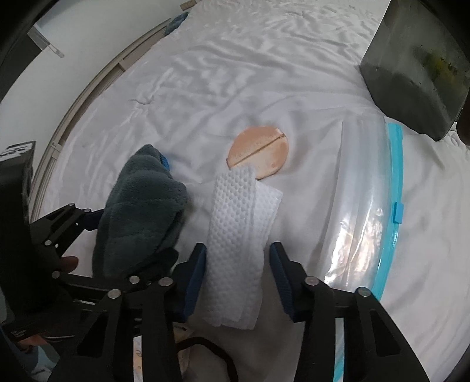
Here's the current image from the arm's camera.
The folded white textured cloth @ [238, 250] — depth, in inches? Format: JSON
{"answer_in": 4.4}

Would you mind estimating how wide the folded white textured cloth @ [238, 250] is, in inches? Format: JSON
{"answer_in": 1.5}

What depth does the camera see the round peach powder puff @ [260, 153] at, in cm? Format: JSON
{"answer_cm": 14.5}

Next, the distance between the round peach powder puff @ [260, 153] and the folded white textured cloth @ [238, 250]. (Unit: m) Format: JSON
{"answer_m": 0.078}

